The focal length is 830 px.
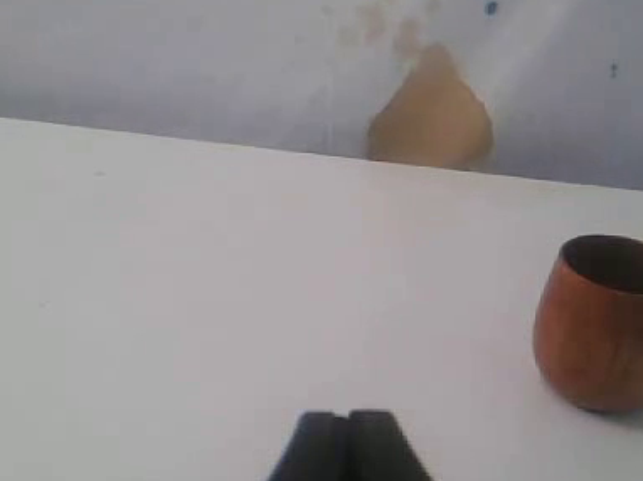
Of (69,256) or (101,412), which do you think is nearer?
(101,412)

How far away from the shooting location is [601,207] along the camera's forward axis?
0.583m

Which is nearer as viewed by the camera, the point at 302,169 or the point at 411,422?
the point at 411,422

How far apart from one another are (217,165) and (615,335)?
0.338 m

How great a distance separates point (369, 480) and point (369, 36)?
0.532 meters

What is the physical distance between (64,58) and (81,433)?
0.384 metres

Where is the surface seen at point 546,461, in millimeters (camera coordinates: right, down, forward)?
(92, 90, 339)

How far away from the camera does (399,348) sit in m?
0.405

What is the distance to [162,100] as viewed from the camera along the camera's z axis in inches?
25.45

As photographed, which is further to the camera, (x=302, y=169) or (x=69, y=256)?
(x=302, y=169)

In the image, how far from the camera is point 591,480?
331 mm

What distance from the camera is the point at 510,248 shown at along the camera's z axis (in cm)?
51.5

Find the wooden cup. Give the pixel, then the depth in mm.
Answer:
(613, 327), 335 mm

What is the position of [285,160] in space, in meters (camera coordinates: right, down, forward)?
(-0.027, -0.060, 0.617)

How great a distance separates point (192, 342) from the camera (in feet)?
1.306

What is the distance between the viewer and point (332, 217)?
1.756ft

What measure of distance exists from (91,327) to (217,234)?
11.8 centimetres

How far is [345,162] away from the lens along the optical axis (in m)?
0.624
